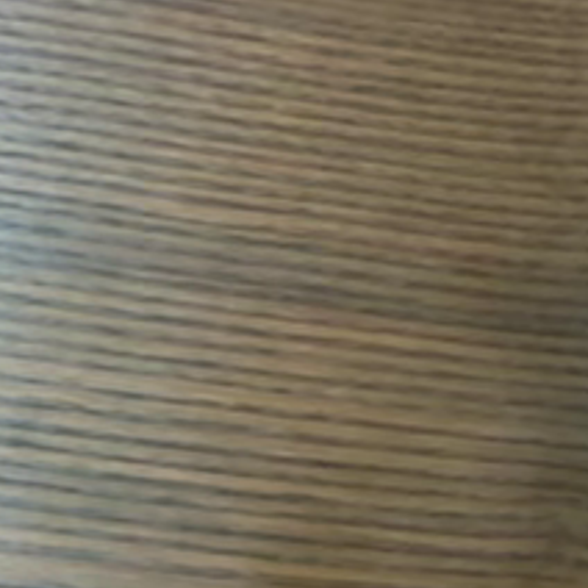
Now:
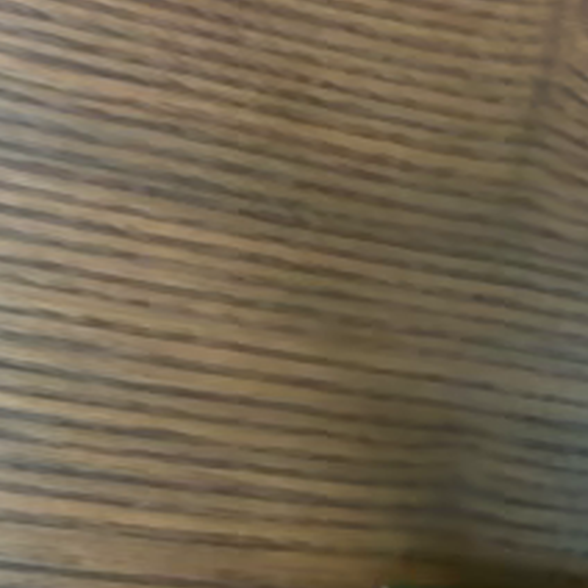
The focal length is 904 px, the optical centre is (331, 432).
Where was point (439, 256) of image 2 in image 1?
[535, 336]
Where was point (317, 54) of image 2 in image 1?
[420, 174]
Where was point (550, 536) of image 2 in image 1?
out of view
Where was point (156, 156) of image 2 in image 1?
[289, 270]
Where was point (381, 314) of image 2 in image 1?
[485, 389]
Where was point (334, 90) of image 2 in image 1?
[436, 203]
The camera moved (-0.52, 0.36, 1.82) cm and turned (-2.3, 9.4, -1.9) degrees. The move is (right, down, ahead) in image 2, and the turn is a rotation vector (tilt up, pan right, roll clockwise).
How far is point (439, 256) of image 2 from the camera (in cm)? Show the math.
Same point in image 1: (535, 336)
Lens distortion: small
Corrected for the turn = (535, 336) rotated by (2.3, -9.4, 1.9) degrees = (388, 306)
Parallax in x = 388 − 439 = -51 px
Pixels from centre = 388 − 331 = 57 px
Depth = (focal length × move right − pixels from centre × move ahead) ÷ parallax = (904 × (-0.52) − 57 × 1.82) ÷ (-51) = (-470.08 − 103.74) ÷ (-51) = -573.82 ÷ (-51) = 11.3 cm
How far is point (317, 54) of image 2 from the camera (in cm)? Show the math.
Same point in image 1: (420, 174)
Lens distortion: small
Corrected for the turn = (420, 174) rotated by (2.3, -9.4, 1.9) degrees = (281, 136)
Parallax in y = 136 − 54 = 82 px
Pixels from centre = 136 − 432 = -296 px
Depth = (focal length × move down − pixels from centre × move ahead) ÷ parallax = (904 × 0.36 − (-296) × 1.82) ÷ 82 = (325.44 − (-538.72)) ÷ 82 = 864.16 ÷ 82 = 10.5 cm
